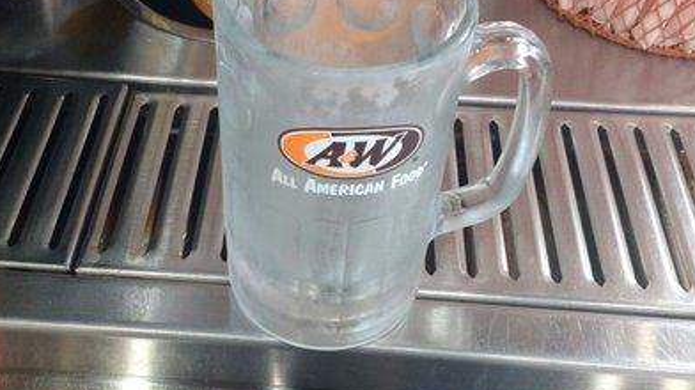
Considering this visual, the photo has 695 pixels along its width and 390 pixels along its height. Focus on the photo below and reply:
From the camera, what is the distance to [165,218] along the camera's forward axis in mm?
430

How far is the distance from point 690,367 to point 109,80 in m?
0.34

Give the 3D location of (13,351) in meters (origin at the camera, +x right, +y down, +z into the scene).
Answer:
(-0.15, 0.07, 0.40)

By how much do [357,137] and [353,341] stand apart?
122 millimetres

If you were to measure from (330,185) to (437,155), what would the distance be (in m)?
0.05

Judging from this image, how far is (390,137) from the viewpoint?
0.29m

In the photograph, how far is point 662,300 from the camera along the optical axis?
1.34 feet

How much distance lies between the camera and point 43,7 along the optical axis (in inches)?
21.6

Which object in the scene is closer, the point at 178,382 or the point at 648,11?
the point at 178,382

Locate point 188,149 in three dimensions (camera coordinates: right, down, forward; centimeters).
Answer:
(-8, -2, 46)

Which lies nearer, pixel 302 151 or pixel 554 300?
pixel 302 151

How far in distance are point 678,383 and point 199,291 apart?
0.70 feet

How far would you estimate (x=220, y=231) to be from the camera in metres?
0.43

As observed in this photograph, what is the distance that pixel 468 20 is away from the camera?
0.30 metres

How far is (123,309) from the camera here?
1.28 ft

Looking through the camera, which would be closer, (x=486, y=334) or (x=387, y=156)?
(x=387, y=156)

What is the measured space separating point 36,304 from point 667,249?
0.30m

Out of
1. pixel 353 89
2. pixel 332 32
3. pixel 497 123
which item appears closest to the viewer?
pixel 353 89

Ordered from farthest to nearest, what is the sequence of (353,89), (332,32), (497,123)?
(497,123) > (332,32) > (353,89)

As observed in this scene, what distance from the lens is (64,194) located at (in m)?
0.44

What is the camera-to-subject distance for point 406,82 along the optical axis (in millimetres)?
284

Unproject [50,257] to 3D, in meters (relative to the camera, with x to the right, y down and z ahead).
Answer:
(-0.14, 0.03, 0.41)

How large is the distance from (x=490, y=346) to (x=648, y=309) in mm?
77
